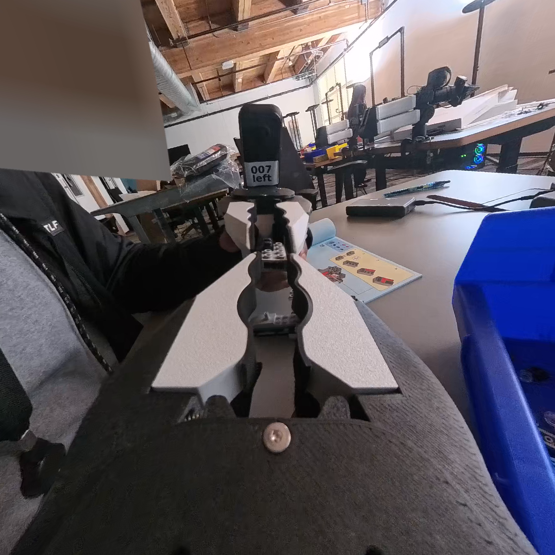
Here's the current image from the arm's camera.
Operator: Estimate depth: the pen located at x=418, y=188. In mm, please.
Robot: 555
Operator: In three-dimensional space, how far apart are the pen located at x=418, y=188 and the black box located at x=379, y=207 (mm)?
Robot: 168
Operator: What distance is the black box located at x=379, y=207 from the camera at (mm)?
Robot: 472
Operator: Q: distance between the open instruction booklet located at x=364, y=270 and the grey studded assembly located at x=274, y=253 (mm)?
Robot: 218
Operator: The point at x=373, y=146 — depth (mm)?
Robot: 1473
